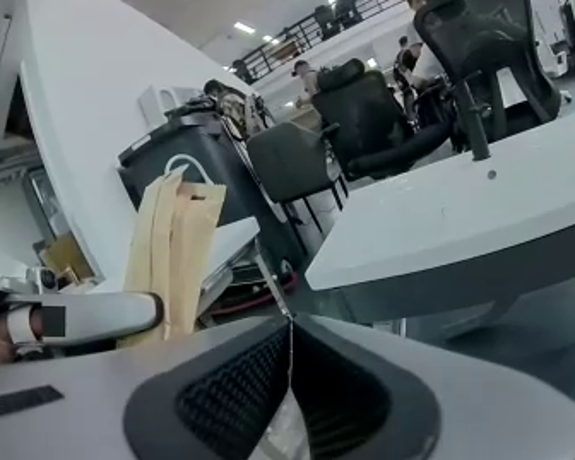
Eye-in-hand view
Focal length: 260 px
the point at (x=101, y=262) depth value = 120cm
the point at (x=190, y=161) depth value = 101cm
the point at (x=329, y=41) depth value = 459cm
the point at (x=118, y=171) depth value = 122cm
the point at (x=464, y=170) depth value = 49cm
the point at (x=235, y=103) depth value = 194cm
